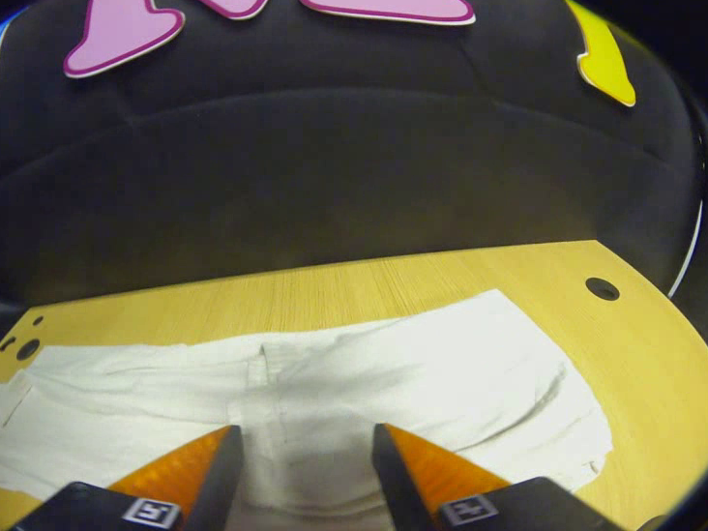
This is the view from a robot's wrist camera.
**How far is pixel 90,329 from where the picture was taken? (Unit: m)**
The depth is 0.298 meters.

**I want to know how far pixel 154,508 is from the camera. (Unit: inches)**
Depth: 1.8 inches.

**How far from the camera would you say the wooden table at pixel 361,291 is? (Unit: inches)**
I'd say 13.7 inches.

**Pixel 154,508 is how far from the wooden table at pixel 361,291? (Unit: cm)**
31.1 centimeters

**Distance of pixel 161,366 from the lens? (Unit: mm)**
That's 245 millimeters.

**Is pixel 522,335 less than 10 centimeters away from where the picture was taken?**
No

